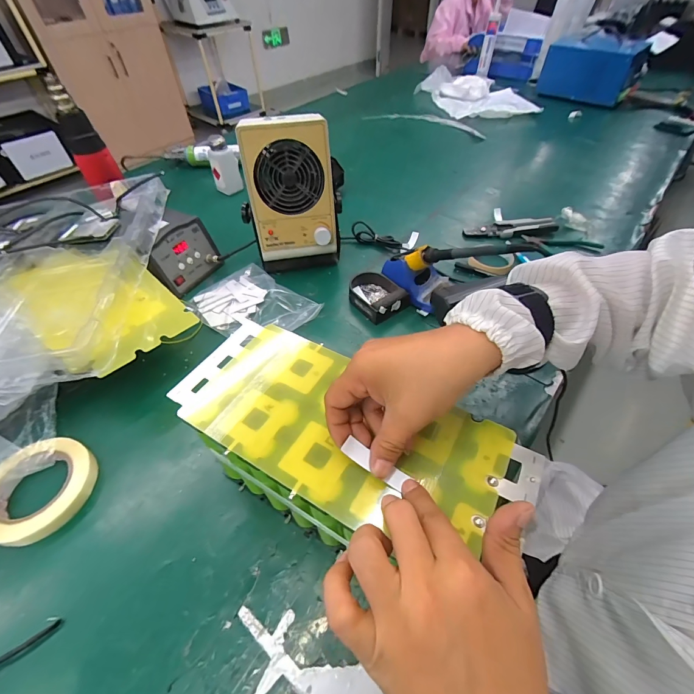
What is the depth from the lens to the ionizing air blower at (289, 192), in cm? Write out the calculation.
Edge pixels: (287, 115), (287, 271)
Actual size across the line of sight ≈ 28.1 cm
Size in the image = 271 - 115 = 156 px
Focal length ≈ 340 px
Depth = focal length · actual size / size in the image = 340 · 28.1 / 156 = 61.2 cm
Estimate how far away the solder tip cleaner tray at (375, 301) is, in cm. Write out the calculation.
Edge pixels: (354, 276), (396, 313)
Actual size across the line of sight ≈ 10.1 cm
Size in the image = √((396 - 354)² + (313 - 276)²) = 56 px
Depth = focal length · actual size / size in the image = 340 · 10.1 / 56 = 61.3 cm
